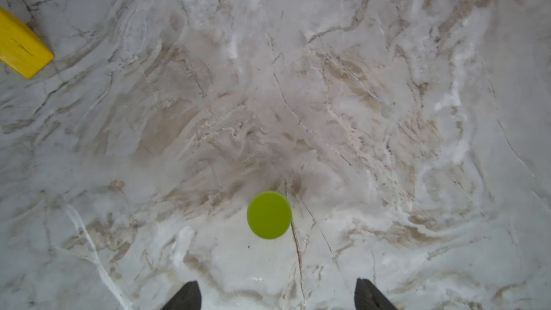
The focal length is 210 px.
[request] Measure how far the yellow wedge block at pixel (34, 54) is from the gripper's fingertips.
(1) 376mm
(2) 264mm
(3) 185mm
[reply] 2
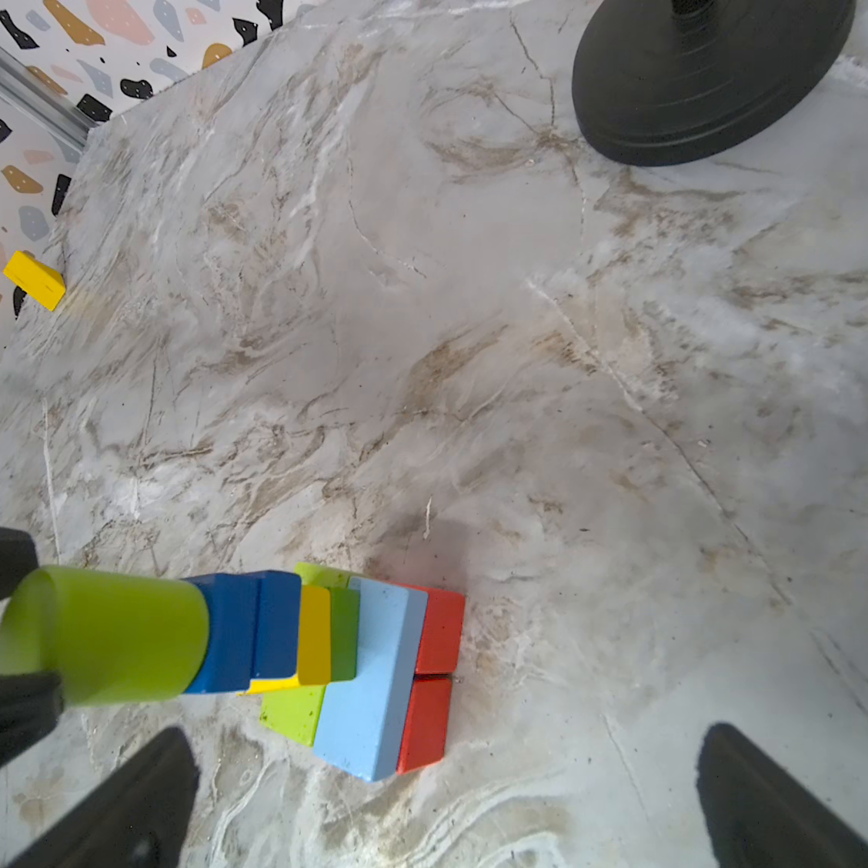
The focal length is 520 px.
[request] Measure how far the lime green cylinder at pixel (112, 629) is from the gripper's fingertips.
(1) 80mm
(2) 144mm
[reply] 1
